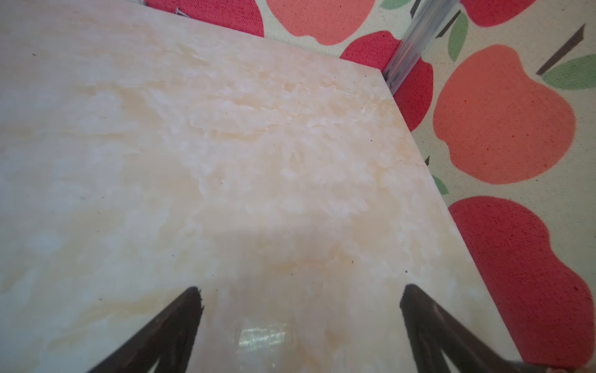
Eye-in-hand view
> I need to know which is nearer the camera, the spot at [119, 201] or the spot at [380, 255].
The spot at [119, 201].
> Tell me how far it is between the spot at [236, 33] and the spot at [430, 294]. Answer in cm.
39.6 centimetres.
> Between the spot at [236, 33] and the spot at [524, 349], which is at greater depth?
The spot at [236, 33].
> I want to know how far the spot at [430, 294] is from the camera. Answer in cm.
19.4 centimetres.
